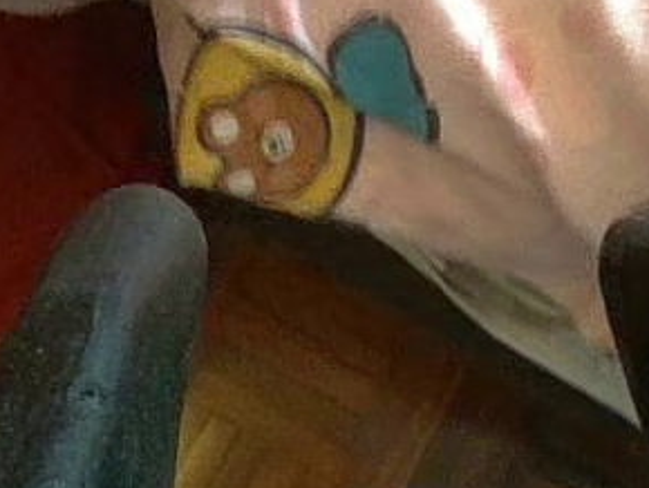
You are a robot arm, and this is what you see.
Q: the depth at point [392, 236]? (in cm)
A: 39.4
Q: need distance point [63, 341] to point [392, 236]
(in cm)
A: 32.8
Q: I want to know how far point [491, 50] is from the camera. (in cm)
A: 28.3
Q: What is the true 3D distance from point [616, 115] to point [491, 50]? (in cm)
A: 4.4
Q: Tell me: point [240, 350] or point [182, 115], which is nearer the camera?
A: point [182, 115]
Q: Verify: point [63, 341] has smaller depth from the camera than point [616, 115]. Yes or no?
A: Yes
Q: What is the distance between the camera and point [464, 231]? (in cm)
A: 34.1
